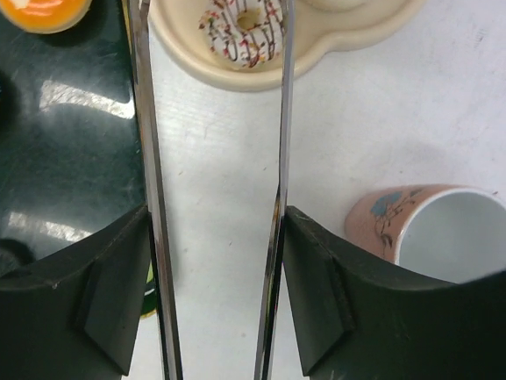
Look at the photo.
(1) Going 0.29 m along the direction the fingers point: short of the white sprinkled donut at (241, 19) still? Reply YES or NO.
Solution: NO.
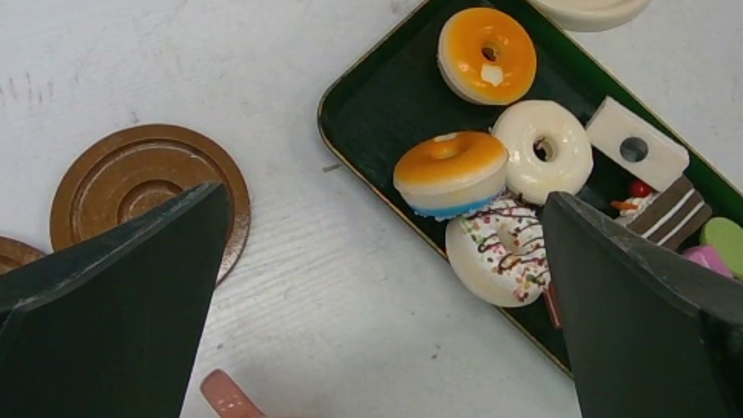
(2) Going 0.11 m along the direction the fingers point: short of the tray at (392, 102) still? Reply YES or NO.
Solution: YES.
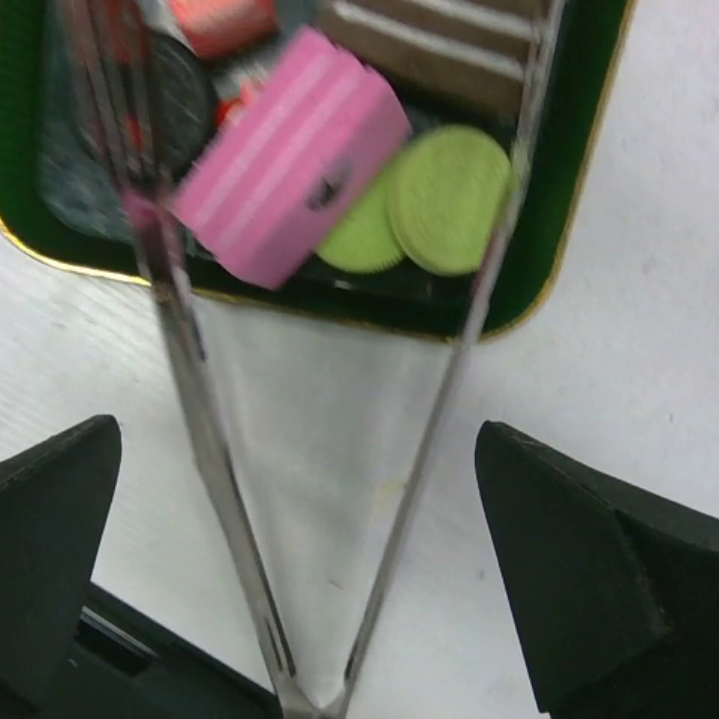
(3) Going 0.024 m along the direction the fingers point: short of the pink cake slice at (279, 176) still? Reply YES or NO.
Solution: YES.
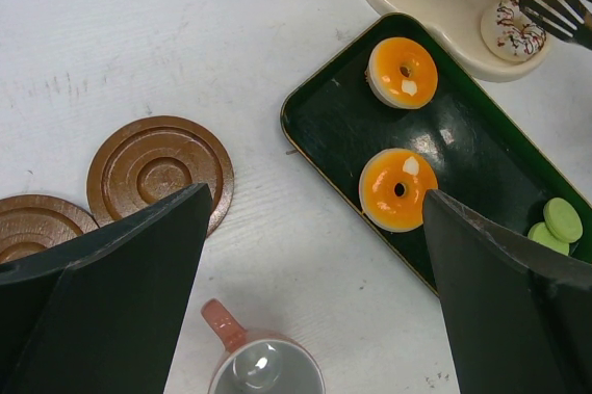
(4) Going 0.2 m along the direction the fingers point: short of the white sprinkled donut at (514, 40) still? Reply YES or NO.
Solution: YES.
